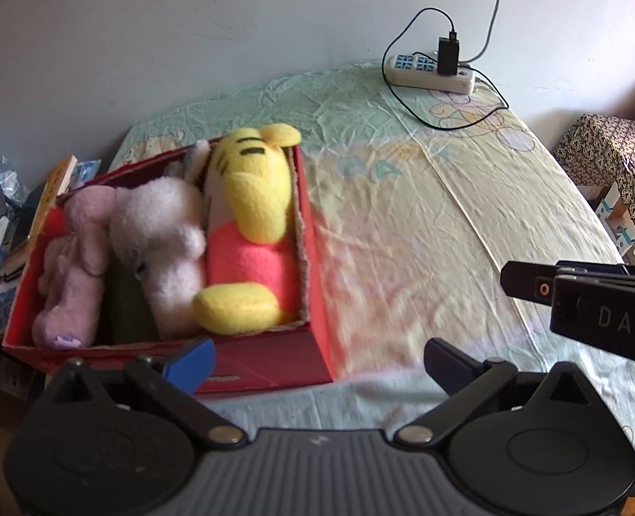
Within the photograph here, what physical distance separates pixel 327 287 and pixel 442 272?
0.118m

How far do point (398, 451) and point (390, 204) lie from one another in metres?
0.342

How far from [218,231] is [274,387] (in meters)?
0.143

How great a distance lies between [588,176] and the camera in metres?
0.865

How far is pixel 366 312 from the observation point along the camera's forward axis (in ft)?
0.994

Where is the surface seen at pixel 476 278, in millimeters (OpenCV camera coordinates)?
(162, 21, 304)

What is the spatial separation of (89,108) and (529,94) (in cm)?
113.3

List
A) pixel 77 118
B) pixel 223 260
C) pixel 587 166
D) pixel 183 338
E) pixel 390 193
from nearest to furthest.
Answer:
1. pixel 183 338
2. pixel 223 260
3. pixel 390 193
4. pixel 77 118
5. pixel 587 166

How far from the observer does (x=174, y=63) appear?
539 mm

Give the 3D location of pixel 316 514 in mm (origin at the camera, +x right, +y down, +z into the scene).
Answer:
(0, 40, 39)

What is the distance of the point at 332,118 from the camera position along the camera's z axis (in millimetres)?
492

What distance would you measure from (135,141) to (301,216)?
55.8 centimetres

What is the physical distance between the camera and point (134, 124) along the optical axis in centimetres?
62.2

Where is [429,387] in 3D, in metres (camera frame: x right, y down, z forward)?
(0.097, 0.112, 0.253)

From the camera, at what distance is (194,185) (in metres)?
0.239

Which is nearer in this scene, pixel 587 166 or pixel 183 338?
pixel 183 338

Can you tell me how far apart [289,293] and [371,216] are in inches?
8.33

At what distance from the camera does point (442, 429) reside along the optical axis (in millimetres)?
60

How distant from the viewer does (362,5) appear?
1.644ft

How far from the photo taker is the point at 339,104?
1.692ft

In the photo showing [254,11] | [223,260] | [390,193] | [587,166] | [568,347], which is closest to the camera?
[223,260]

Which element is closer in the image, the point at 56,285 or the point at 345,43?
the point at 56,285

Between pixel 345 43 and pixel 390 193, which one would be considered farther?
pixel 345 43
